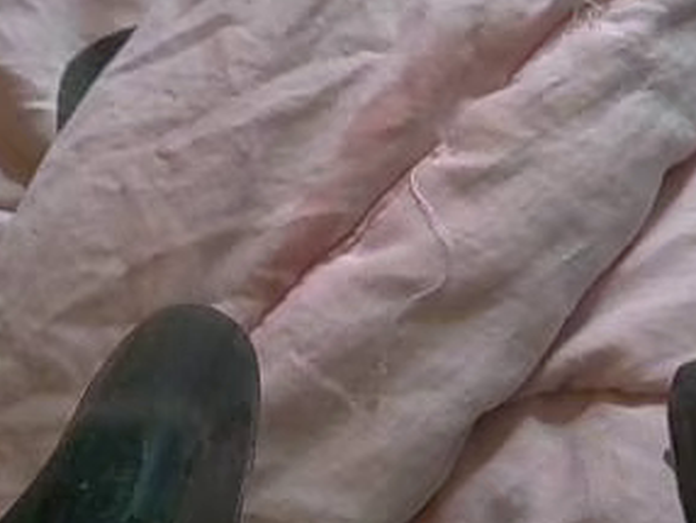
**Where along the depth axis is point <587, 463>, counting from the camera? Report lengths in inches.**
7.4 inches.

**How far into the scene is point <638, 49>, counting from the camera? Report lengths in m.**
0.203 meters.

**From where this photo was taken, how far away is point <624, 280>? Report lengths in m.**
0.202 meters.

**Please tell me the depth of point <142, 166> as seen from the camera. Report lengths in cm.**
19.5 centimeters.

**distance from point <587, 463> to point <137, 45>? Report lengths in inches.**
4.9 inches.

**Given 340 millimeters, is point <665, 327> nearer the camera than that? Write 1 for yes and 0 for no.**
1

